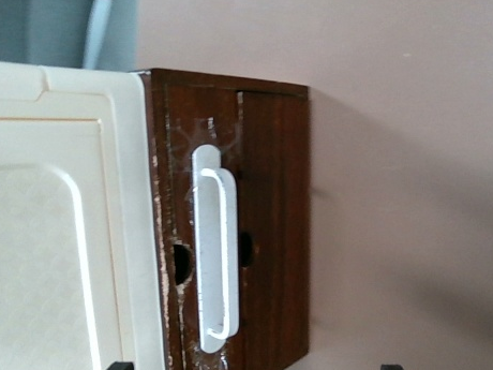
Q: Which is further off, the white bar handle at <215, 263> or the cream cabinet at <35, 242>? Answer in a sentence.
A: Of the white bar handle at <215, 263> and the cream cabinet at <35, 242>, the camera is farther from the white bar handle.
